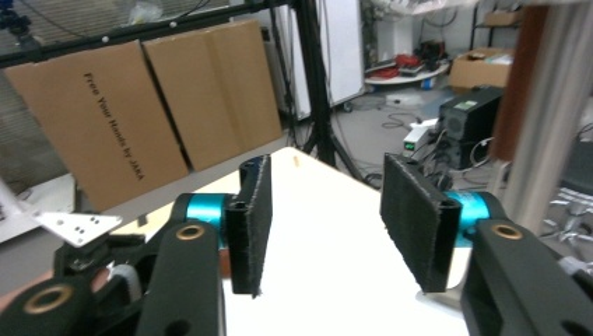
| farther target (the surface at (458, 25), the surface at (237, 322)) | The surface at (458, 25). |
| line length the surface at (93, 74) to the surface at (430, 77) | 2.7 meters. |
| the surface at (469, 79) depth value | 2.5 meters. |
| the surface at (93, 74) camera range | 1.7 meters. |
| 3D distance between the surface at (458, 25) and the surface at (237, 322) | 3.5 meters. |
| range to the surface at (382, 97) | 2.9 meters. |
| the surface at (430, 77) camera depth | 2.8 meters. |
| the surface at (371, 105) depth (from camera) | 2.8 meters. |
